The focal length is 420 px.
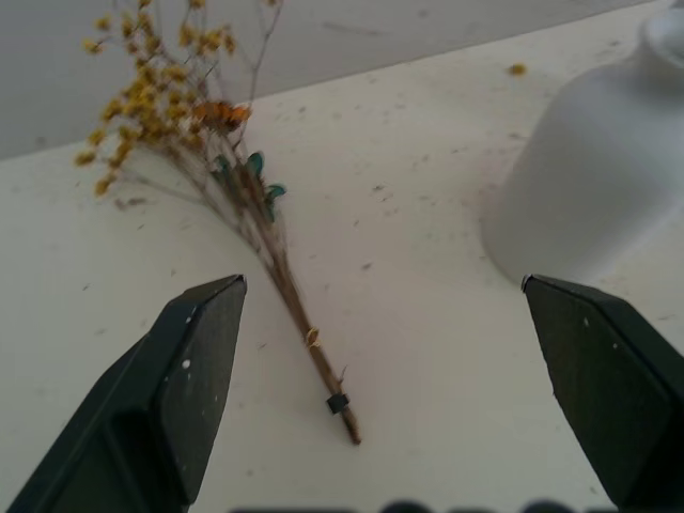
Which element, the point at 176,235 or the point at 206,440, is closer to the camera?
the point at 206,440

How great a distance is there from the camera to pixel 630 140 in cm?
17.3

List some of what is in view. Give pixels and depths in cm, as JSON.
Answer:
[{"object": "stems", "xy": [289, 289], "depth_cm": 25.0}, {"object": "short vase", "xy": [599, 192], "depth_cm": 18.9}]

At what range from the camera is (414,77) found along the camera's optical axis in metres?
0.36

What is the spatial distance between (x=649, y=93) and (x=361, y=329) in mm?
171

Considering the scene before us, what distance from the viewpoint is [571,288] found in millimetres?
88

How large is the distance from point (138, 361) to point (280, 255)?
7.79 inches

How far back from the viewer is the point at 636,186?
0.583 ft

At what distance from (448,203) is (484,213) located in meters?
0.03

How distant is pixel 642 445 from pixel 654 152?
0.15 metres

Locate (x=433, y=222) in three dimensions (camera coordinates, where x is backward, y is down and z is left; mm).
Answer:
(-285, -25, -61)

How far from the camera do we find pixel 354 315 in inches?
9.61

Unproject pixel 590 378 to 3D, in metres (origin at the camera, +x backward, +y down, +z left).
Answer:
(-0.078, 0.022, -0.046)

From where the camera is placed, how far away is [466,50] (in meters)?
0.39

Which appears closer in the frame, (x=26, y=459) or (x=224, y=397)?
(x=224, y=397)

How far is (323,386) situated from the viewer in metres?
0.22

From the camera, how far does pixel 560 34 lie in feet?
1.35

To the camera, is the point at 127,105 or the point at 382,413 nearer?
the point at 382,413
